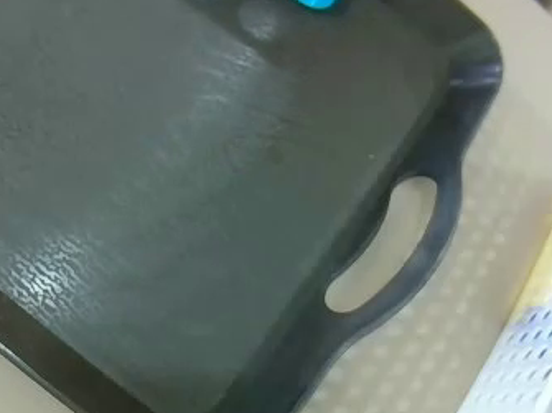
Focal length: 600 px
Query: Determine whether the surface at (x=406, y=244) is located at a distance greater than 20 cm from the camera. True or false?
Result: true
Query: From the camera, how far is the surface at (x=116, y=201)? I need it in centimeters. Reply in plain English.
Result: The surface at (x=116, y=201) has a depth from the camera of 26.0 cm.
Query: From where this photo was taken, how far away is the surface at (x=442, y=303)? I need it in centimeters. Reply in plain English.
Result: The surface at (x=442, y=303) is at a depth of 29.9 cm.
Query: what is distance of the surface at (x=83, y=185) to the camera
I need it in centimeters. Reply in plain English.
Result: The camera is separated from the surface at (x=83, y=185) by 25.8 cm.
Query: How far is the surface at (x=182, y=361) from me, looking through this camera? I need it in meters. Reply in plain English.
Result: From the lens, the surface at (x=182, y=361) is about 0.251 m away.
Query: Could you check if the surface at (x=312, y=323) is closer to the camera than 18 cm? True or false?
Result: false
